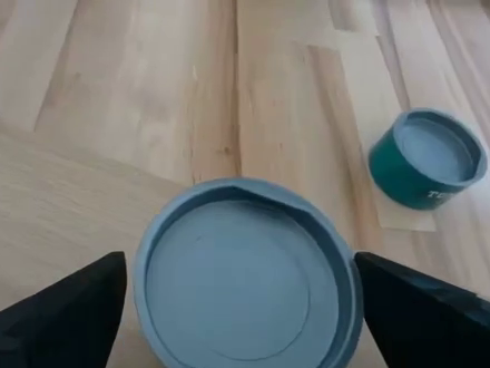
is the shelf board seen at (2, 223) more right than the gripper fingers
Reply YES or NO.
NO

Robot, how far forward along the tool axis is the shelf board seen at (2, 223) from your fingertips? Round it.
about 2in

